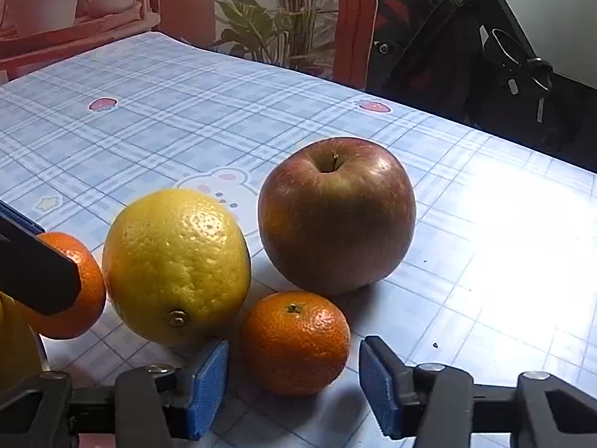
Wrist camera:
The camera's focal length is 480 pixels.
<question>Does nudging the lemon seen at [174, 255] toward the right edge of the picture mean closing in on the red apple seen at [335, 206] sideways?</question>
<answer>yes</answer>
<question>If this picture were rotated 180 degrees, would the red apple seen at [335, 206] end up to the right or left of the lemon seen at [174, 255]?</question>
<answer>left</answer>
